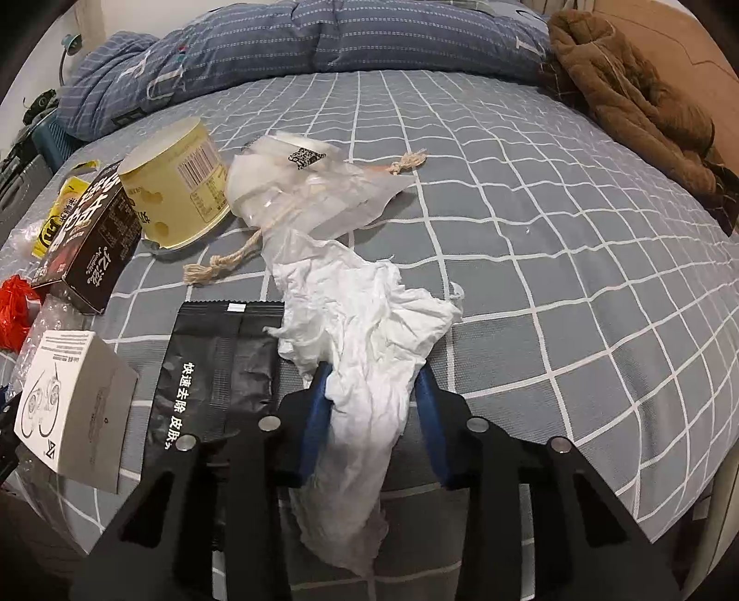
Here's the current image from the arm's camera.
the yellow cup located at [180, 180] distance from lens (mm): 124
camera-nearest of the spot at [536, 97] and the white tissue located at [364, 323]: white tissue located at [364, 323]
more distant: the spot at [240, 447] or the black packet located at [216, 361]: black packet located at [216, 361]
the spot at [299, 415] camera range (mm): 80
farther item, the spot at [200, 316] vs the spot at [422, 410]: spot at [200, 316]
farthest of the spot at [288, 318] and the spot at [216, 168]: spot at [216, 168]
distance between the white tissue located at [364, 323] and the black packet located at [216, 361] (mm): 68
